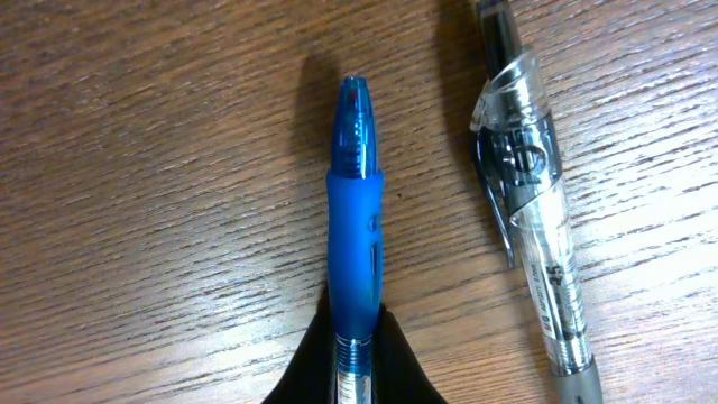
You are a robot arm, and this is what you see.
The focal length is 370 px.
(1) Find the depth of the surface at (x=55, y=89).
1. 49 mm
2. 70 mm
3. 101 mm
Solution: 2.
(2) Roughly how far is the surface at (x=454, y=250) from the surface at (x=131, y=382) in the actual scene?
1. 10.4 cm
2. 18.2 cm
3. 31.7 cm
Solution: 1.
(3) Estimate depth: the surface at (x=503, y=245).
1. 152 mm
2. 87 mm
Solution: 2.
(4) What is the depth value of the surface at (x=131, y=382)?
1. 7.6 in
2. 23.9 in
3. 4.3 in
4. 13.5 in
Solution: 3.
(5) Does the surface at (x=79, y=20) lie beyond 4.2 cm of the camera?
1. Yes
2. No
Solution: 1.
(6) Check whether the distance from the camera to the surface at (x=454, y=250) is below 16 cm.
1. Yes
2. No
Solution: 1.
